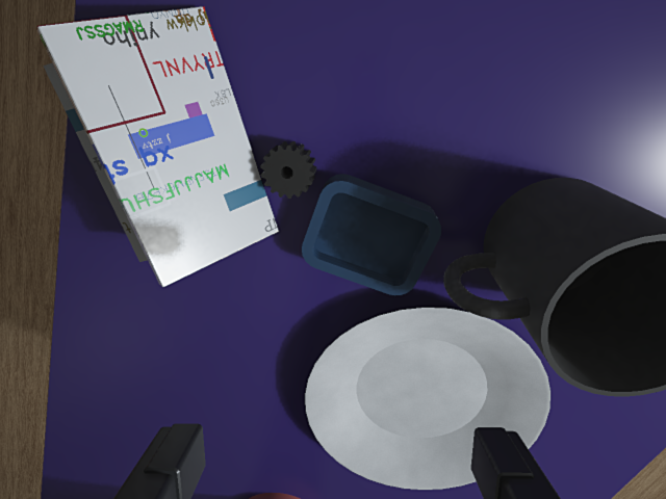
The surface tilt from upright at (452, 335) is 66°.
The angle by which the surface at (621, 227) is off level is 90°.
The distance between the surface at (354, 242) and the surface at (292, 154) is 7.5cm.
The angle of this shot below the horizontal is 66°.
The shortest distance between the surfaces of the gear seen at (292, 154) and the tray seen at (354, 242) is 0.8cm.
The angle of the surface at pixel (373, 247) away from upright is 90°.
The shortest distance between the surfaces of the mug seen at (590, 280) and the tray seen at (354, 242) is 1.5cm.
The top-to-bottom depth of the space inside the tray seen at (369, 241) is 1.2cm.
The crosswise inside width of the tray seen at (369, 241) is 5.0cm.
